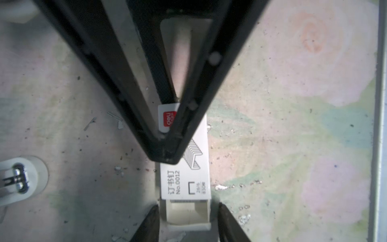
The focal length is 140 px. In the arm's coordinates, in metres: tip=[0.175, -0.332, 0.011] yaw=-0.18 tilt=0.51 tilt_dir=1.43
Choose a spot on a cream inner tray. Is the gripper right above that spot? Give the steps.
Cream inner tray: pixel (186, 216)
Spot straight below the gripper: (187, 210)
Offset right in the picture ~ -0.001 m
Offset up in the picture ~ 0.003 m
Picture right, in the arm's axes = (cos(yaw), sin(yaw)) = (cos(-0.18), sin(-0.18)) = (0.984, -0.179)
Picture up, in the arm's axes = (-sin(yaw), cos(yaw)) = (0.179, 0.984)
Move = offset right * picture right + offset up * picture up = -0.001 * (0.984, -0.179) + 0.003 * (0.179, 0.984) = (0.000, 0.003) m
New position = tip + move = (0.175, -0.332) + (0.000, 0.003) = (0.175, -0.329) m
Length of the move = sqrt(0.000**2 + 0.003**2) = 0.003 m
Lined up (within 0.02 m)? 0.003 < 0.02, so yes
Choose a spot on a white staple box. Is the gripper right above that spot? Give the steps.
White staple box: pixel (186, 178)
Spot straight below the gripper: (187, 210)
Offset right in the picture ~ 0.000 m
Offset up in the picture ~ 0.024 m
Picture right, in the arm's axes = (cos(yaw), sin(yaw)) = (cos(-0.18), sin(-0.18)) = (0.984, -0.179)
Picture up, in the arm's axes = (-sin(yaw), cos(yaw)) = (0.179, 0.984)
Move = offset right * picture right + offset up * picture up = 0.000 * (0.984, -0.179) + 0.024 * (0.179, 0.984) = (0.004, 0.024) m
New position = tip + move = (0.175, -0.332) + (0.004, 0.024) = (0.179, -0.308) m
Length of the move = sqrt(0.004**2 + 0.024**2) = 0.024 m
Lined up (within 0.02 m)? 0.024 >= 0.02, so no
